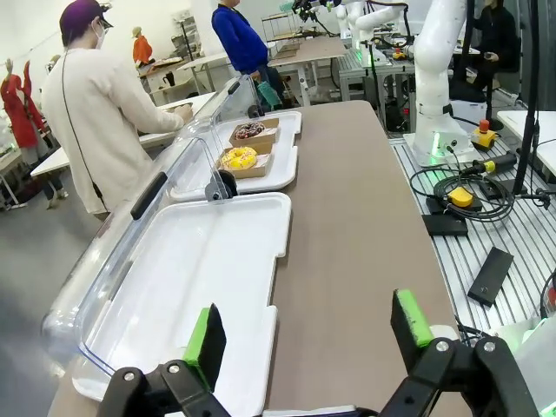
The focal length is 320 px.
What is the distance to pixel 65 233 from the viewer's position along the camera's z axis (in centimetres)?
263.1

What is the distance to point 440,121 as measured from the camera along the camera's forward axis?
2.826ft

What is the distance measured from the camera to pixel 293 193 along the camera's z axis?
2.210ft

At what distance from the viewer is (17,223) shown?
3.122 m

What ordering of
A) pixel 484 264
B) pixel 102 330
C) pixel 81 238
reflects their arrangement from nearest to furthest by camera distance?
pixel 102 330
pixel 484 264
pixel 81 238

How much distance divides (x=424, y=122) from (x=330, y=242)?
2.026 ft

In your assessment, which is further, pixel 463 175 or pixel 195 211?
pixel 463 175

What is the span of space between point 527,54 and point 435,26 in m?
3.181

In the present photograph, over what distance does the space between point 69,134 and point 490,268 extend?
1.171 m

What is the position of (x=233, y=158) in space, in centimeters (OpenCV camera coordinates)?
(-11.0, -13.6, 78.6)

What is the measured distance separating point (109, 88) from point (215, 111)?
39.3 centimetres

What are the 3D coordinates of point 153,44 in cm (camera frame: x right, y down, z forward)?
(-212.4, -288.4, 459.8)

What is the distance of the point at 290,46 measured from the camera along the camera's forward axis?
9.235 ft

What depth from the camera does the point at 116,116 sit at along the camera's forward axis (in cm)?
85.1

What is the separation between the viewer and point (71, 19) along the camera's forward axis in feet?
2.249

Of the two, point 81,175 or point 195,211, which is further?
point 81,175

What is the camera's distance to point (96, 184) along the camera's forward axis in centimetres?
90.9

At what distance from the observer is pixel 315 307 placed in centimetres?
43.4

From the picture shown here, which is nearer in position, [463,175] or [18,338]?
[463,175]

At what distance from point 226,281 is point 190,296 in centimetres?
6.4

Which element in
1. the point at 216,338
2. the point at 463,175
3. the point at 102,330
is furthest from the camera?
the point at 463,175

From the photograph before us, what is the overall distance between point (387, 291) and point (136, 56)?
564.4cm

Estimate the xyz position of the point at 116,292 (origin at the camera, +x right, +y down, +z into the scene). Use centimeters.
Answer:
(-29.2, 14.6, 51.1)
